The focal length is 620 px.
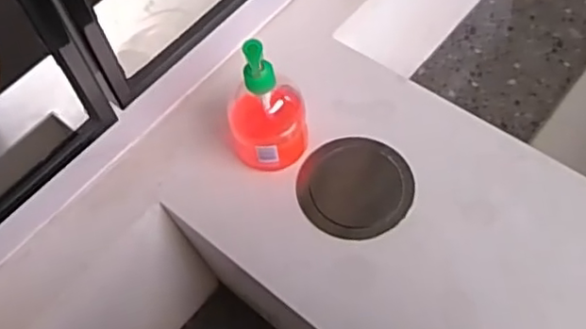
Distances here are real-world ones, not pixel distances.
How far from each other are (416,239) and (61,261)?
38.0 centimetres

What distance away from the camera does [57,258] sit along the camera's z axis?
664 millimetres

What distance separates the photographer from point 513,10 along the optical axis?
99.5cm

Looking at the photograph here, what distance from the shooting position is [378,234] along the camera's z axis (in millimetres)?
644

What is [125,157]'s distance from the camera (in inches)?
27.39

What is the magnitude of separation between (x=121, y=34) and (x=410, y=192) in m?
0.423

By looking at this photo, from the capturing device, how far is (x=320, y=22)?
0.806 m

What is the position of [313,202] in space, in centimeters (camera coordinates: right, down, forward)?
(2.2, 4.1, 66.8)

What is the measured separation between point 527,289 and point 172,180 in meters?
0.388

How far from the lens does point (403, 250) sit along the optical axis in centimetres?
63.3

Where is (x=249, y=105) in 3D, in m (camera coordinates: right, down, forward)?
(-0.046, -0.063, 0.643)

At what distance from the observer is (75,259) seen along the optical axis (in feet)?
2.185

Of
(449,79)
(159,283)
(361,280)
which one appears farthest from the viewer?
(449,79)

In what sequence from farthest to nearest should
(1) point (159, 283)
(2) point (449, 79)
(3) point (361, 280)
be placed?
1. (2) point (449, 79)
2. (1) point (159, 283)
3. (3) point (361, 280)

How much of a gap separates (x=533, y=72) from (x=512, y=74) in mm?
31

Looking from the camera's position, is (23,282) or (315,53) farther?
(315,53)

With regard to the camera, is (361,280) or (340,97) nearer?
(361,280)

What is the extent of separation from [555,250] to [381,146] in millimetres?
208

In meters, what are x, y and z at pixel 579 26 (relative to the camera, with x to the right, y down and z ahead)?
(0.450, -0.217, 0.971)

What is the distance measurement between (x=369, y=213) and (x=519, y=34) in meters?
0.491

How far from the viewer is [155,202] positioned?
677 millimetres

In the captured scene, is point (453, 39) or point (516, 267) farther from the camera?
point (453, 39)

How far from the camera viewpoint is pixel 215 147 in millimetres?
707
